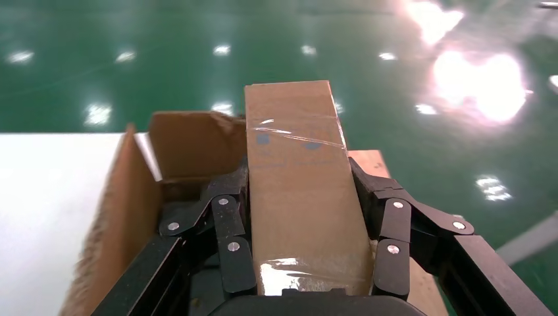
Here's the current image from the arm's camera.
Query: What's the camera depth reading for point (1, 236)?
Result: ~19 in
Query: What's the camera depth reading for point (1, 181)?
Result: ~21 in
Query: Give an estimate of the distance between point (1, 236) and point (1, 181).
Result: ~5 in
